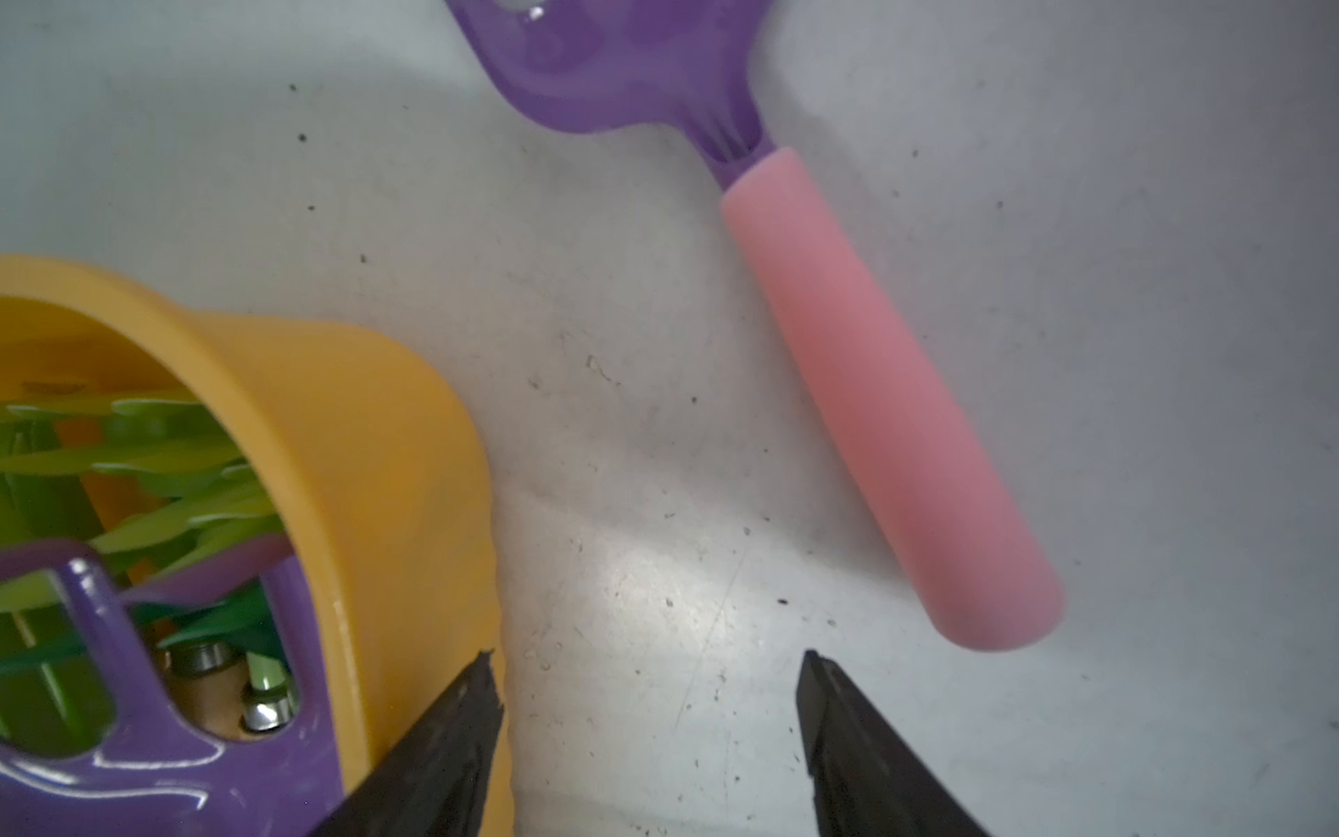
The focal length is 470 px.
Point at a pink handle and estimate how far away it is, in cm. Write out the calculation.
Location: (983, 577)
Opposite edges: (746, 173), (1022, 645)
Apparent span = √((1022 − 746)² + (645 − 173)²) = 547 px
Actual span ≈ 10.0 cm
Distance = focal length × actual span / apparent span = 470 × 10.0 / 547 = 8.6 cm
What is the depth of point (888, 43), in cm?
9.6
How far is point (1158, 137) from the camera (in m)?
0.09
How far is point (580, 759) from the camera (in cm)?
14.3
